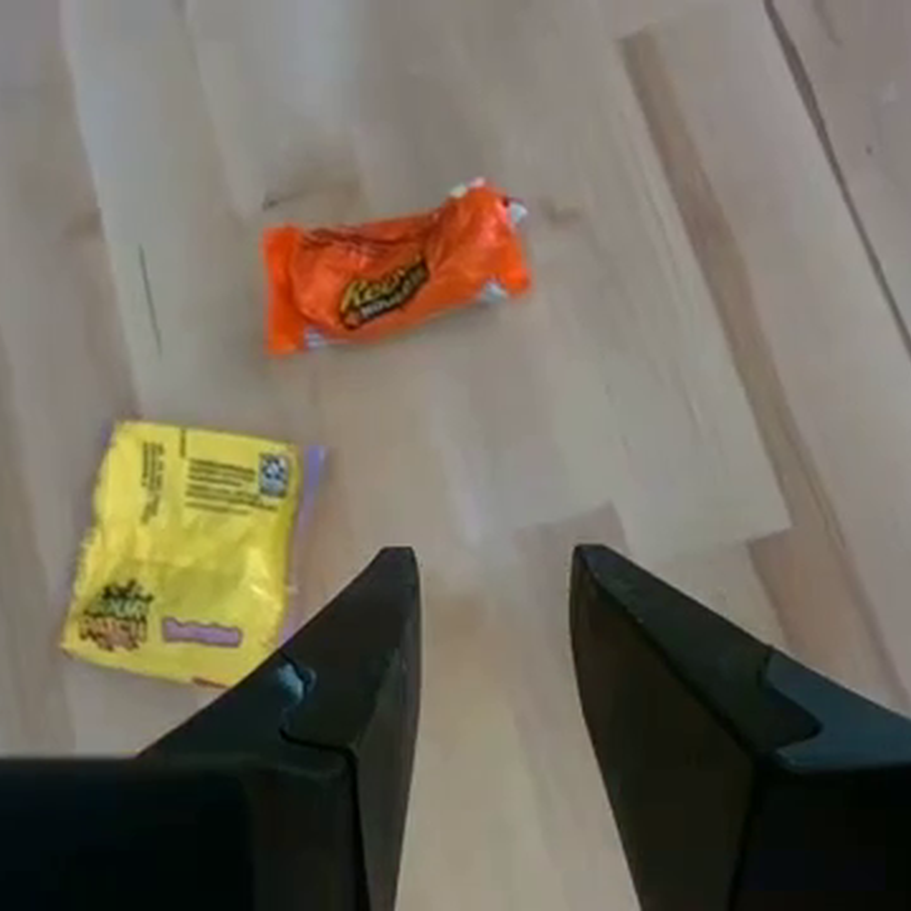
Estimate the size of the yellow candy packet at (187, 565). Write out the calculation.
Physical size ≈ 7.3 cm
Endpoints: (162, 676), (218, 434)
Size in the image = √((218 − 162)² + (676 − 434)²) = 248 px
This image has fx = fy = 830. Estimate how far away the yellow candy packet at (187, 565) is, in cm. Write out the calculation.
Distance from the camera = focal length × physical size ÷ size in the image = 830 × 7.3 ÷ 248 = 24.4 cm
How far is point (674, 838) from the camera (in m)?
0.075
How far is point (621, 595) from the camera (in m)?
0.090
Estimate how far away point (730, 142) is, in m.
0.241
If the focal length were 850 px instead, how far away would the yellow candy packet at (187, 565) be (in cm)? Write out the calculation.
Distance from the camera = focal length × physical size ÷ size in the image = 850 × 7.3 ÷ 248 = 25.0 cm
